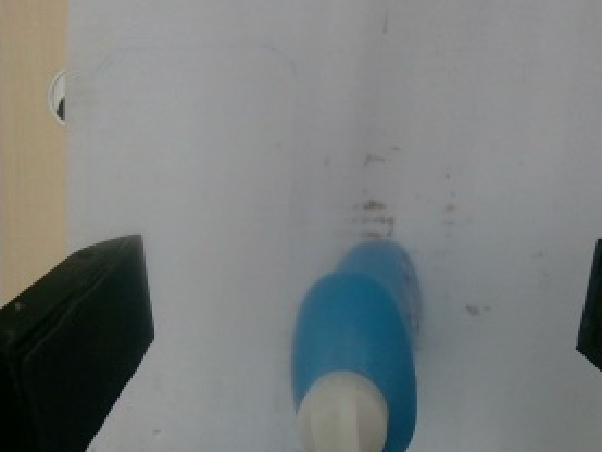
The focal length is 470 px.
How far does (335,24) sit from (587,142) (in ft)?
0.629

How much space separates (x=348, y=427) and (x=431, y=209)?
0.678 feet

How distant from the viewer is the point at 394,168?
0.339 metres

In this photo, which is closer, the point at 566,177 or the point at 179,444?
the point at 566,177

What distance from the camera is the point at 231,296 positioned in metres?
0.378

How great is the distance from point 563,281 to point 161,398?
12.91 inches

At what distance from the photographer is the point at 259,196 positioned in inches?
14.40

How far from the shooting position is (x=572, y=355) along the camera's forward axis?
31.9 centimetres

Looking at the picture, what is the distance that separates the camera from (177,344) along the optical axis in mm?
394

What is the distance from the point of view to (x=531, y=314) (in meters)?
0.323

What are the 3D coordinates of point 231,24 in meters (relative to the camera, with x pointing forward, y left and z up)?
(0.360, 0.053, 0.154)

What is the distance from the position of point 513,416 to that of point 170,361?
27.0cm

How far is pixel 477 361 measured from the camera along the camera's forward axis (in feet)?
1.099

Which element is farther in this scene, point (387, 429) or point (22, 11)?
point (22, 11)

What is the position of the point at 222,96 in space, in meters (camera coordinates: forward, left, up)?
(0.367, 0.060, 0.100)

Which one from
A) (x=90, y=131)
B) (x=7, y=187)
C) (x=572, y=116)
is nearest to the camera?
(x=572, y=116)

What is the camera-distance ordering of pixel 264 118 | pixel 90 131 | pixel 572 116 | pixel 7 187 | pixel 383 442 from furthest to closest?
pixel 7 187, pixel 90 131, pixel 264 118, pixel 572 116, pixel 383 442

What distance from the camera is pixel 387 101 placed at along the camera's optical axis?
0.336 meters

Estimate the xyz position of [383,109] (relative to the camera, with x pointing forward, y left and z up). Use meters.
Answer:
(0.337, -0.059, 0.084)

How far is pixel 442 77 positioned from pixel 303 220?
143 millimetres

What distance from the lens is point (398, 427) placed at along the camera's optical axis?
18.1 cm

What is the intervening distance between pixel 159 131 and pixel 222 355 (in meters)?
0.188
